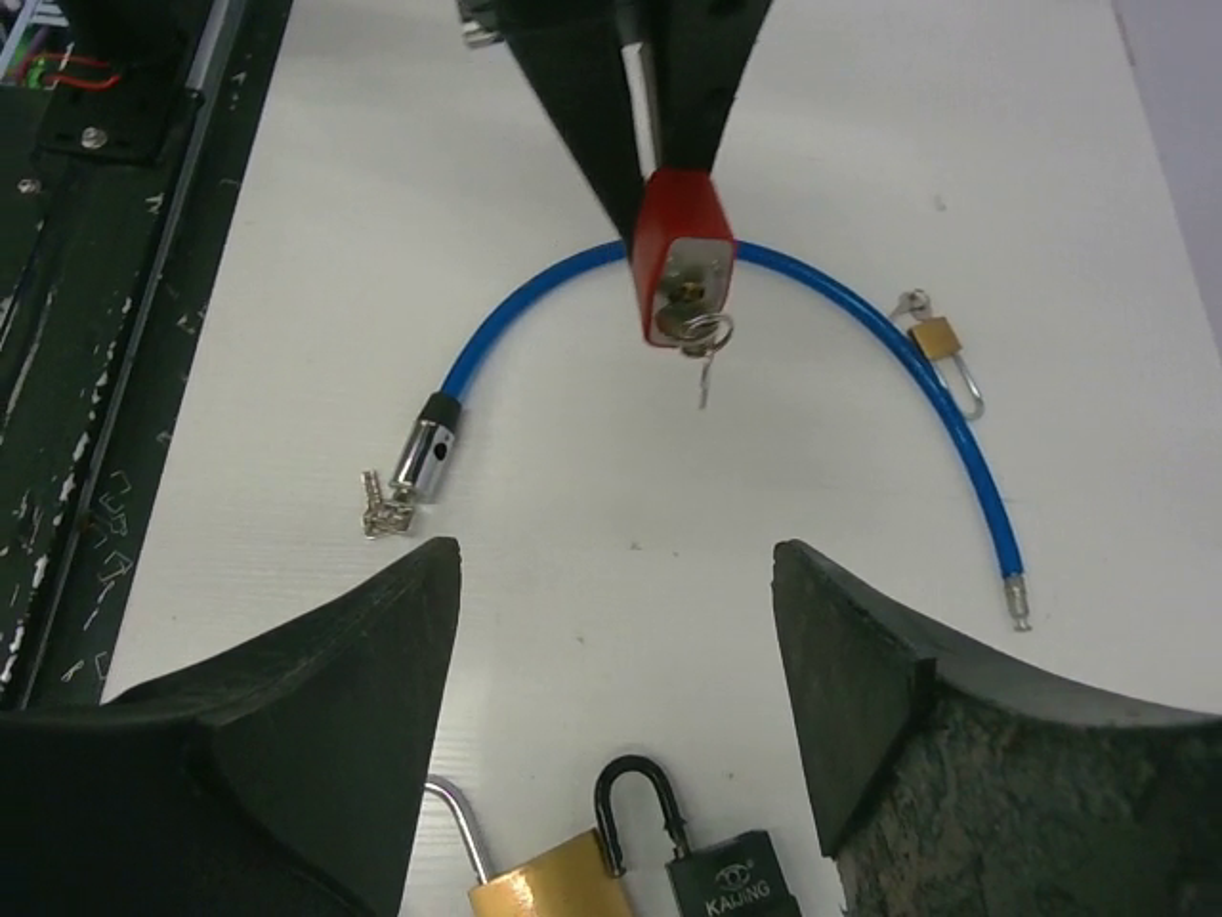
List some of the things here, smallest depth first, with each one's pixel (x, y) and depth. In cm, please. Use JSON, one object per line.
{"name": "black padlock", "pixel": [741, 875], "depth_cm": 35.3}
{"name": "silver key", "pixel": [373, 514], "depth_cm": 41.3}
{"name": "blue cable lock", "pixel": [430, 444], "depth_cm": 41.5}
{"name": "small brass padlock", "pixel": [932, 335], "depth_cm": 50.2}

